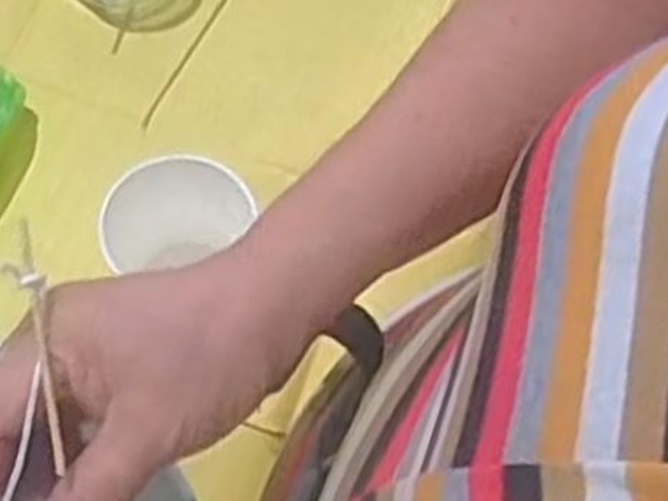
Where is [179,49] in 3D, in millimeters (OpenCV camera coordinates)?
(-92, -120, 670)

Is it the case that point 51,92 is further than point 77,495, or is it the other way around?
point 51,92

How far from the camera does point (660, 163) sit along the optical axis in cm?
25.7

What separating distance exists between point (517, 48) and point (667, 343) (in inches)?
5.79

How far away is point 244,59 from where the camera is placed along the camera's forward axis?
26.56 inches

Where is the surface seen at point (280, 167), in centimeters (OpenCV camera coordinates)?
(-3.1, -4.7, 64.3)

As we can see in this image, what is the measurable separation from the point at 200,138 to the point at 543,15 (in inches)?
12.29

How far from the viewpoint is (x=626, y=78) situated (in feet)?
0.918

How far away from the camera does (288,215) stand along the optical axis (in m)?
0.359

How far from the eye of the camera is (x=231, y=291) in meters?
0.347

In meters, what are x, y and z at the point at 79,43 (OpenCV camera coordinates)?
(-0.151, -0.123, 0.658)

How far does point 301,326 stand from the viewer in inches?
13.94

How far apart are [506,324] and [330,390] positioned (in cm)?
18.6

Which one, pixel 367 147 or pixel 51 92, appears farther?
pixel 51 92

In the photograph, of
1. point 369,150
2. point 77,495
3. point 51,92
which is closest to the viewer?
point 77,495

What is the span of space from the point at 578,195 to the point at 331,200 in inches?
4.09

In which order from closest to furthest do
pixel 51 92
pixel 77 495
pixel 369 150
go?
pixel 77 495, pixel 369 150, pixel 51 92

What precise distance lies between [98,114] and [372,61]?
0.556 feet

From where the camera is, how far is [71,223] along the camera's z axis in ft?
2.084

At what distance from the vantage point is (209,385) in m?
0.339

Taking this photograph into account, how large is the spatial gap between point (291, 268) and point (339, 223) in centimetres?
2.1

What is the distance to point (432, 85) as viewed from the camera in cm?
36.9
